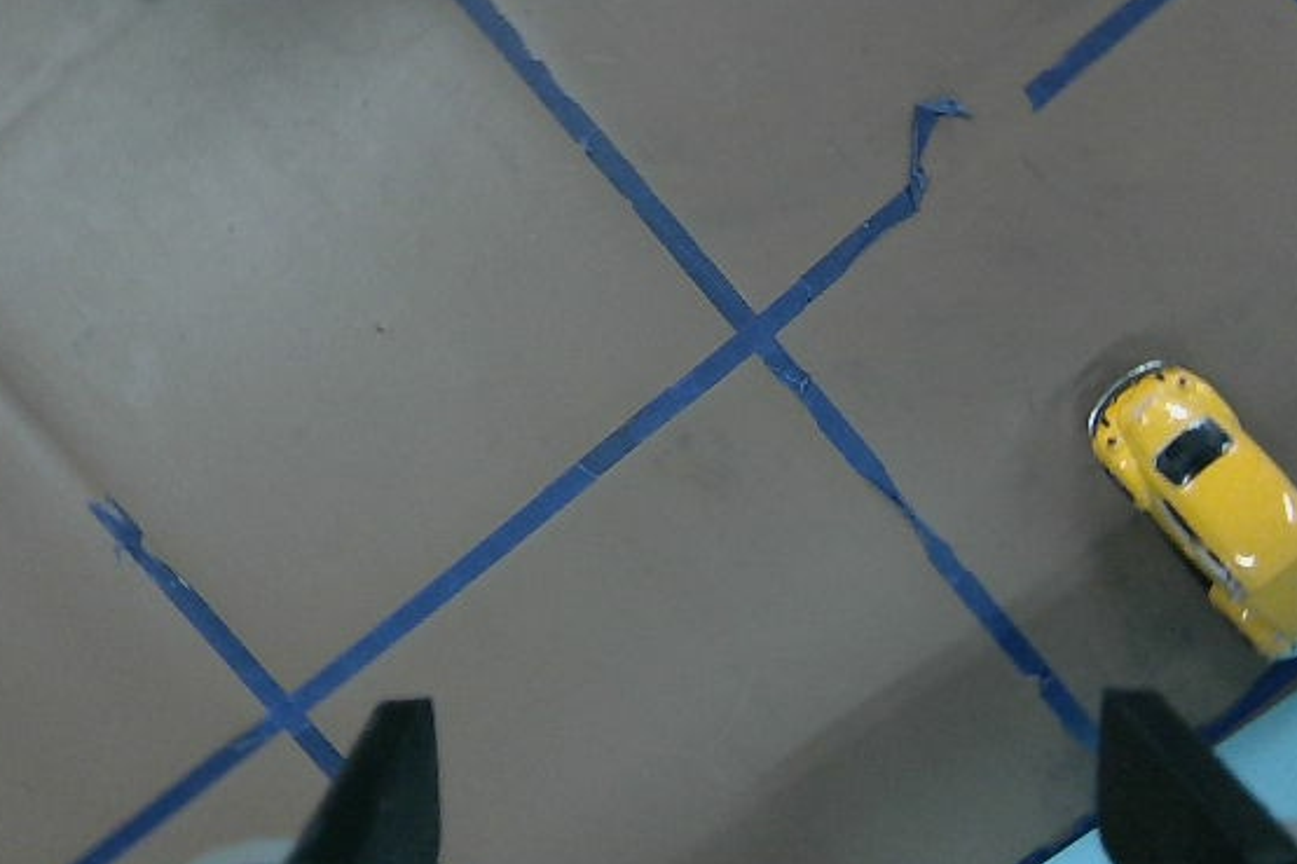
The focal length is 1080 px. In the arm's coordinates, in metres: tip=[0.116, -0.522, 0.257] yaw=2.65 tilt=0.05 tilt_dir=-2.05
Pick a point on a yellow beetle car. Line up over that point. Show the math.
Yellow beetle car: at (1169, 439)
Where the gripper would land: (716, 451)
Offset right in the picture: about 0.162 m
Offset up in the picture: about 0.007 m
Picture right, in the arm's axes = (cos(yaw), sin(yaw)) = (cos(2.65), sin(2.65)) = (-0.882, 0.472)
Picture up, in the arm's axes = (-sin(yaw), cos(yaw)) = (-0.472, -0.882)
Move = offset right * picture right + offset up * picture up = 0.162 * (-0.882, 0.472) + 0.007 * (-0.472, -0.882) = (-0.146, 0.070) m
New position = tip + move = (0.116, -0.522) + (-0.146, 0.070) = (-0.030, -0.452) m
Distance to move = sqrt((-0.146)^2 + 0.070^2) = 0.162 m
Lined up already (within 0.02 m)? 0.162 >= 0.02, so no
